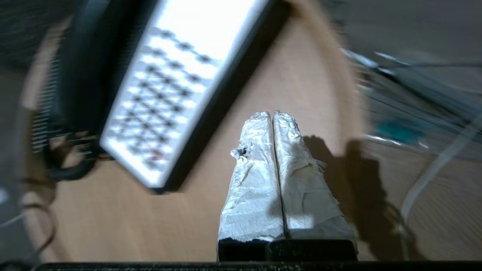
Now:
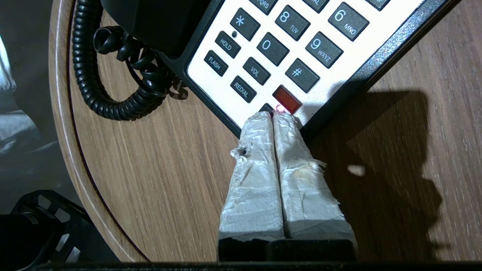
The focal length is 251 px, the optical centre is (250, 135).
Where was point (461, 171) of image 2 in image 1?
hidden
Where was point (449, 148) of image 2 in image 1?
hidden
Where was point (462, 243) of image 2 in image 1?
hidden
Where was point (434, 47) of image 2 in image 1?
[239, 114]
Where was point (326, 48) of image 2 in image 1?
[172, 123]
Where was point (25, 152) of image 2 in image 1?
out of view
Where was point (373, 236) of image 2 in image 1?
hidden
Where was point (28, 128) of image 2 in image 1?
out of view
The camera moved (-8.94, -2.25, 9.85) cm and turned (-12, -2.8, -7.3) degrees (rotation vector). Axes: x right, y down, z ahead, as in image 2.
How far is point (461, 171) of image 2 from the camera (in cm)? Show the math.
Same point in image 1: hidden, so can't triangulate
Depth ≈ 13.2 cm
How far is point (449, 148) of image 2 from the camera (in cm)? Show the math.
Same point in image 1: hidden, so can't triangulate
Depth ≈ 13.3 cm
